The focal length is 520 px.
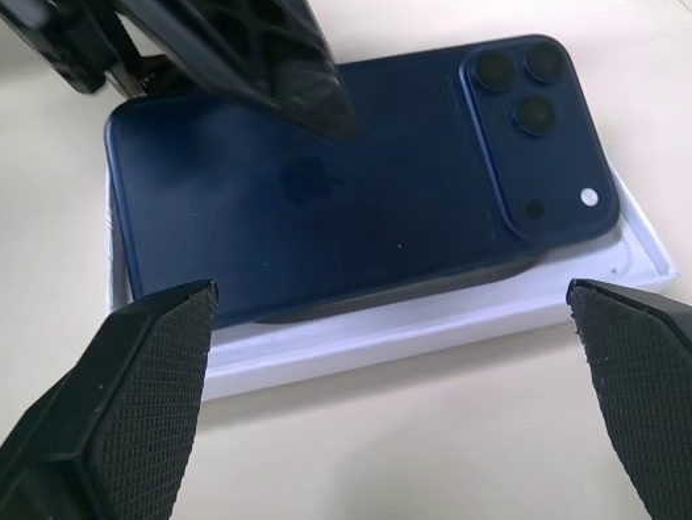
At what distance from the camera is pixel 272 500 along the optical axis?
0.142m

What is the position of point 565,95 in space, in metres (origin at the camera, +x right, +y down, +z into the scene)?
(0.077, -0.058, 0.182)

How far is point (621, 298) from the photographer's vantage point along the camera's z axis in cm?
8.5

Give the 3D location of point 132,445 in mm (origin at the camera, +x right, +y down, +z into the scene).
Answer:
(-27, 23, 64)

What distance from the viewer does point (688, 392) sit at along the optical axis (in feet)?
0.219

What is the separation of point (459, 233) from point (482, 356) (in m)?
0.039

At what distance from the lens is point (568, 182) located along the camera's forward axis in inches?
6.91

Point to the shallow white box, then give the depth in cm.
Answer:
[396,328], 16.2 cm

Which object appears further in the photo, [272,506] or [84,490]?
[272,506]

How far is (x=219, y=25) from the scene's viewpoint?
11.0 centimetres

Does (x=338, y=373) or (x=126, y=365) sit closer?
(x=126, y=365)

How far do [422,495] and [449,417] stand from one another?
23 millimetres

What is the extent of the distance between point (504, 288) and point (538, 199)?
32 millimetres

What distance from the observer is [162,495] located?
71 millimetres

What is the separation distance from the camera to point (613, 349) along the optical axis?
8.6cm

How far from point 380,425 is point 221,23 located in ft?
0.375

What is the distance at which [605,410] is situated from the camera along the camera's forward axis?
8.7cm

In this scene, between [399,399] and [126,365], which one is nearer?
[126,365]
